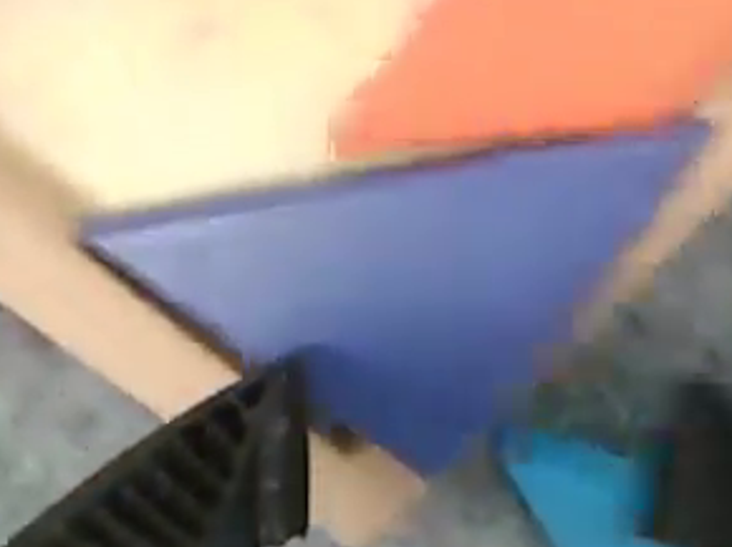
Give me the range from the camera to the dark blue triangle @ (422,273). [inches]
The camera is 4.8 in from the dark blue triangle @ (422,273).

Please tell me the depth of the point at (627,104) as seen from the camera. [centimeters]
11.8 cm, roughly.

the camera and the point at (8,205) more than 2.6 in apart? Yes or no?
yes

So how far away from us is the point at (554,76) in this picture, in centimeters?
Roughly 11.7 cm.

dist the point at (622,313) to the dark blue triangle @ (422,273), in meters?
Best guess: 0.028 m.

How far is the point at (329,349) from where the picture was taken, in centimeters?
Estimated at 12.7 cm.

